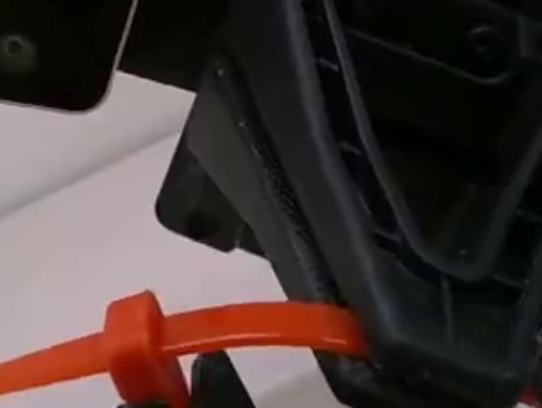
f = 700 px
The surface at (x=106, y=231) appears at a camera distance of 796 millimetres.
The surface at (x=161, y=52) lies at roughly 152 millimetres from the camera.
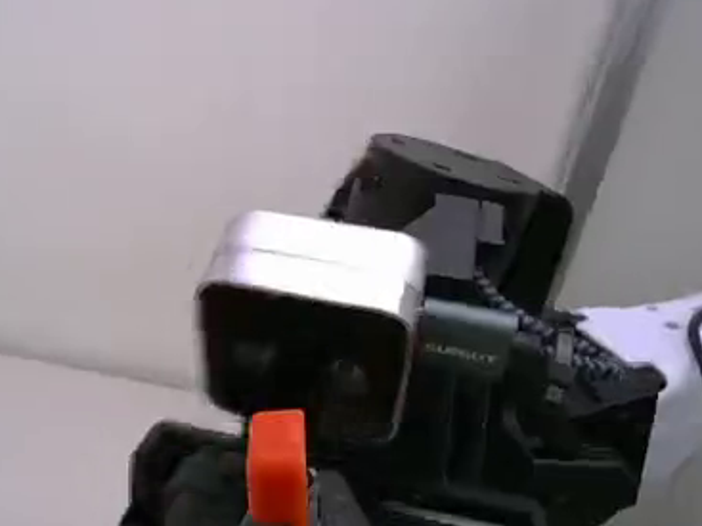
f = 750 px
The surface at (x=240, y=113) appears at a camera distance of 883 millimetres.
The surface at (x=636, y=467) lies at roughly 287 millimetres from the camera.
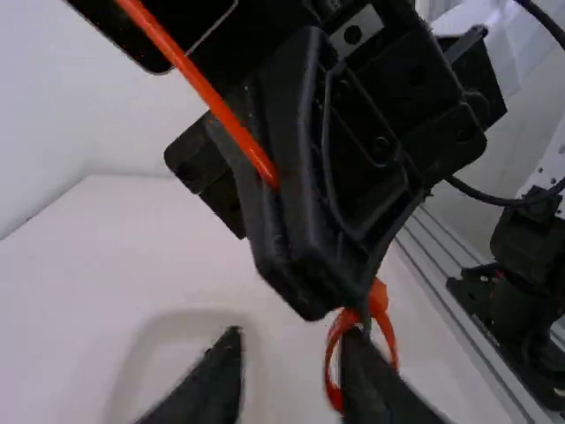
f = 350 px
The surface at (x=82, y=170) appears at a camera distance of 819 millimetres.
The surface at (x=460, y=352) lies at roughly 426 millimetres from the camera.
